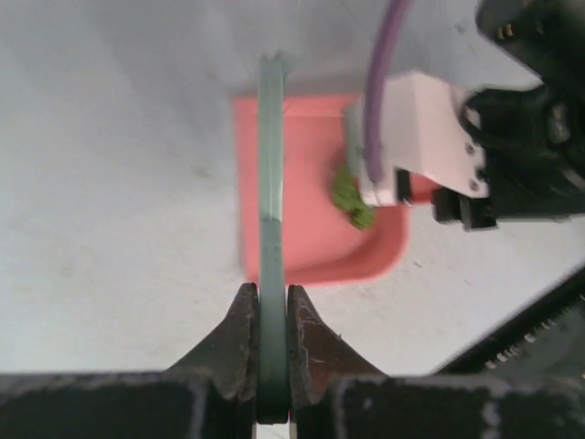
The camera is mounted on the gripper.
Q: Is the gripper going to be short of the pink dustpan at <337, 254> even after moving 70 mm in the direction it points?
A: Yep
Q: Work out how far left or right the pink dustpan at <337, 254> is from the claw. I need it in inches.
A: 1.8 in right
